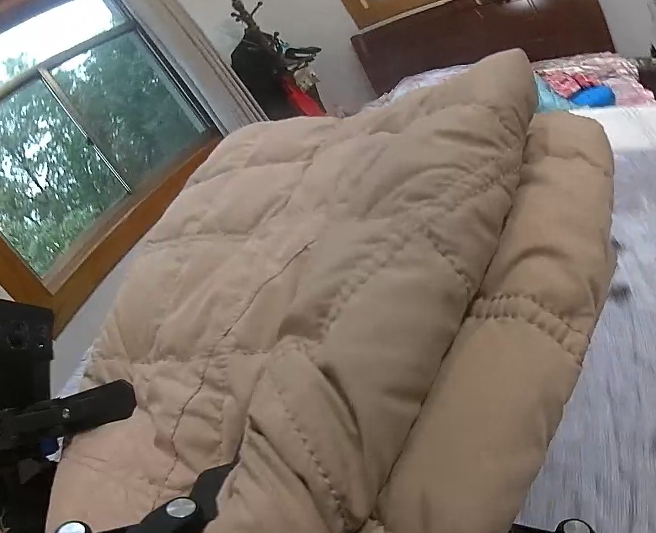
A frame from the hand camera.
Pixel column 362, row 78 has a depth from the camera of 8.8 feet.
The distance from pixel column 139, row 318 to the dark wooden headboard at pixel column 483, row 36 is 8.9 feet.
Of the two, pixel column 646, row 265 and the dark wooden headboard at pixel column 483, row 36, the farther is the dark wooden headboard at pixel column 483, row 36.
